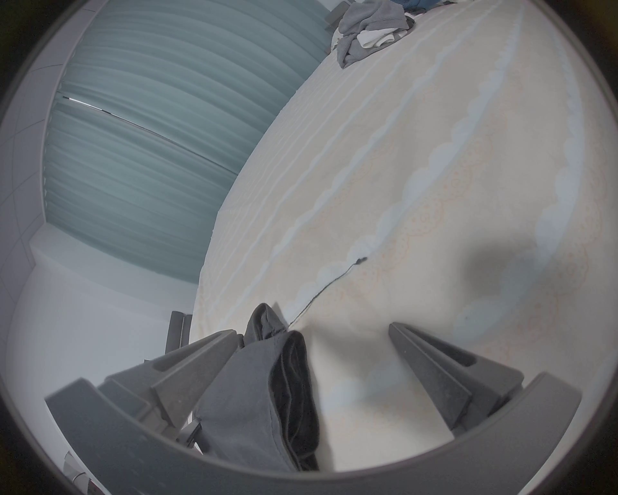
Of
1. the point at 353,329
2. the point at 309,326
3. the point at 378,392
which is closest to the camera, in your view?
the point at 378,392

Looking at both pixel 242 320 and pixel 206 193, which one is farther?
pixel 206 193

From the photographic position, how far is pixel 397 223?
0.313 ft

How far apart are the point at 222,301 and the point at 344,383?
1.019 feet

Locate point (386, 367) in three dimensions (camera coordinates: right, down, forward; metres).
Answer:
(0.040, 0.061, 0.070)

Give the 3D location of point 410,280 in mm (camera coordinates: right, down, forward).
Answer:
(53, 17, 79)

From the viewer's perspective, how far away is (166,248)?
1.565 metres

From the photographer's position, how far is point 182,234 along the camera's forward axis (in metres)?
1.536

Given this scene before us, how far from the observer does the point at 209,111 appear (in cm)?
95.1

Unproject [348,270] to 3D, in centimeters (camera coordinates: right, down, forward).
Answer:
(2.7, 1.5, 11.3)

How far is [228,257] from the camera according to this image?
0.390 metres

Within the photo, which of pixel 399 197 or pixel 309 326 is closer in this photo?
pixel 399 197

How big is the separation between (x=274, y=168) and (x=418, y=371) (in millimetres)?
396

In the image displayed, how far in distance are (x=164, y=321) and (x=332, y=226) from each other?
105.94 inches

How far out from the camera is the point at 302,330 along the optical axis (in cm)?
12.5

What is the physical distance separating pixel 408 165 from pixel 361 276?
0.084 metres

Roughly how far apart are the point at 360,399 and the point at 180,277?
2.534m

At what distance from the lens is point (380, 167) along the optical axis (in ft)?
0.391

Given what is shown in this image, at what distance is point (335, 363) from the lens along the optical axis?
93mm

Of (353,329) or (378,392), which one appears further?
(353,329)

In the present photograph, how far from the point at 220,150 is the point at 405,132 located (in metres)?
1.530

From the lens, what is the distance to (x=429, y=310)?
0.216 ft

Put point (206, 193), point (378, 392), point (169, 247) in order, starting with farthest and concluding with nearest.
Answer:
point (169, 247) → point (206, 193) → point (378, 392)
